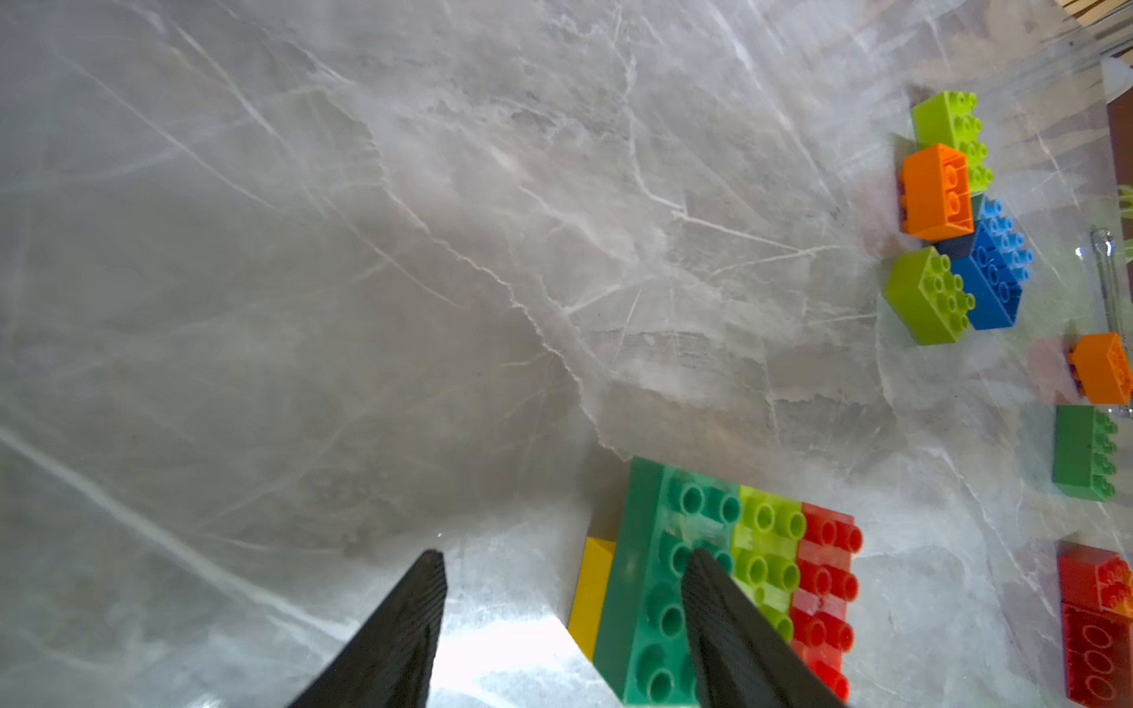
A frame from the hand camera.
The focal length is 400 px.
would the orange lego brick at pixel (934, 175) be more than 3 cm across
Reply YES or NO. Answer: YES
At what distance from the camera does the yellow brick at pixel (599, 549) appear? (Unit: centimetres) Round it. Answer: 14
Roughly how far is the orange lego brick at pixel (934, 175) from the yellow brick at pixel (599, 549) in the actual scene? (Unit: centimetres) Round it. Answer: 29
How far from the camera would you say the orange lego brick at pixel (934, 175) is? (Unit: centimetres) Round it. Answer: 24
